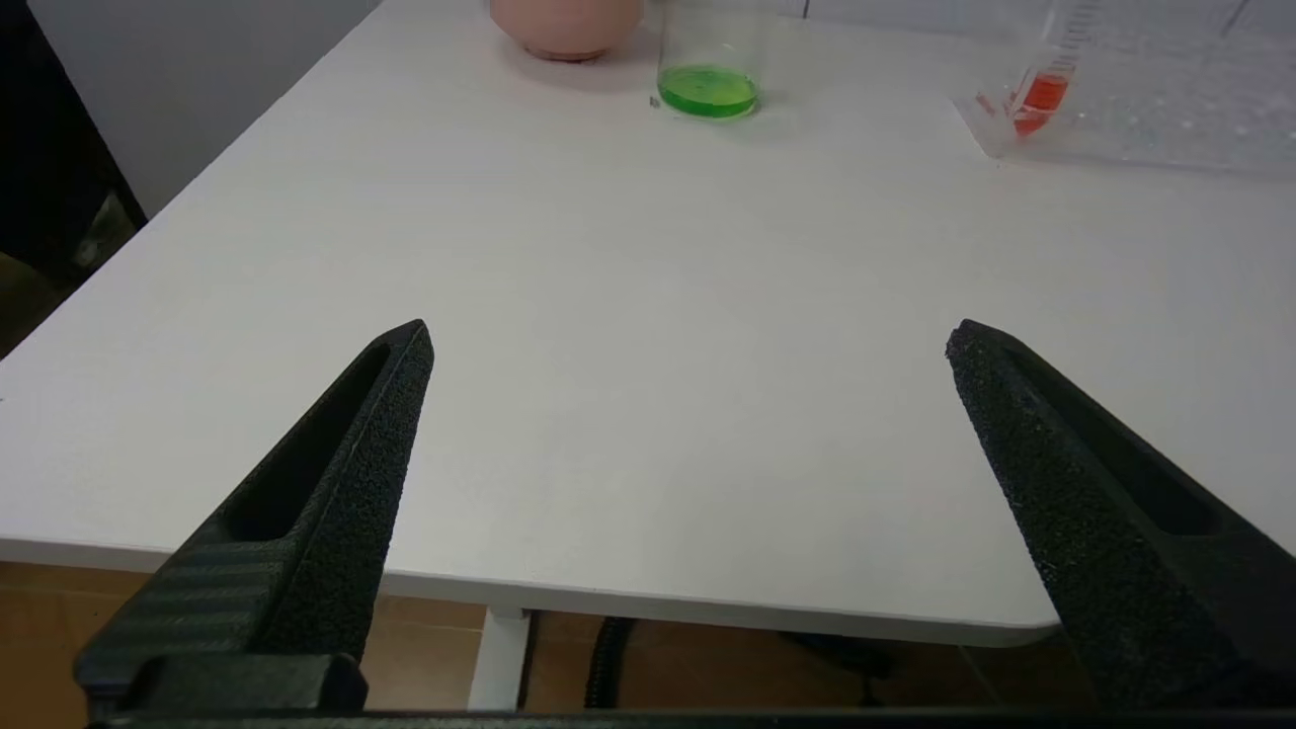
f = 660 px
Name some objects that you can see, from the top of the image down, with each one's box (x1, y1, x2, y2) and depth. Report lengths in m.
- glass with green liquid: [657, 0, 777, 119], 0.513 m
- tube with red liquid: [1007, 0, 1103, 139], 0.436 m

